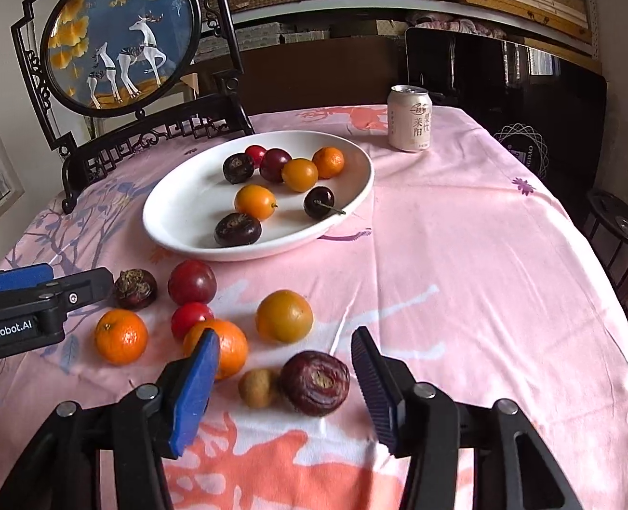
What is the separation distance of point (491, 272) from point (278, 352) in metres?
0.181

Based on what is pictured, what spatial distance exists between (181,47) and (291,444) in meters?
0.567

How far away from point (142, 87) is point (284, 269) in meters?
0.440

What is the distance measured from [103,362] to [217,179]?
0.268m

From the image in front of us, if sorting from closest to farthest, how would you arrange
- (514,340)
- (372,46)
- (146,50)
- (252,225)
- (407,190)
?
(514,340), (252,225), (407,190), (146,50), (372,46)

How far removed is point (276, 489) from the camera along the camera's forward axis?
12.2 centimetres

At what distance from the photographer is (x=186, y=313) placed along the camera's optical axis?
189 mm

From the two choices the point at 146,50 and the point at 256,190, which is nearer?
the point at 256,190

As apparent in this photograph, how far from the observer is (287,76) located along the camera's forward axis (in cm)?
100.8

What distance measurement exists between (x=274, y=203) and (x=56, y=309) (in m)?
0.212

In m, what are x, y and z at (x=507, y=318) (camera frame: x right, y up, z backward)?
(0.145, -0.046, -0.183)

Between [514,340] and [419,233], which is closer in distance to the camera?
[514,340]

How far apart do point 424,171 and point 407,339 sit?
0.223 m

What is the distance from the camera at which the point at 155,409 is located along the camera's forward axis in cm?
6.6

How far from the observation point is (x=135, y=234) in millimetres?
303

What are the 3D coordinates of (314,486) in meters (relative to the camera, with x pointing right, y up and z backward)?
(0.004, -0.123, -0.123)

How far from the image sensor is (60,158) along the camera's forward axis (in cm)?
100.3

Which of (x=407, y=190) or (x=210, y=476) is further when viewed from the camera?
(x=407, y=190)

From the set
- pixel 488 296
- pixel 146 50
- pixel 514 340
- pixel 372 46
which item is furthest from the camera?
pixel 372 46

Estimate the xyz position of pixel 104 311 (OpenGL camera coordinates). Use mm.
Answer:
(-194, -53, -224)

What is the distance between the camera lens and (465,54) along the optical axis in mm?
2088

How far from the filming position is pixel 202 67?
3.334 feet

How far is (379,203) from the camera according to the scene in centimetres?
30.3
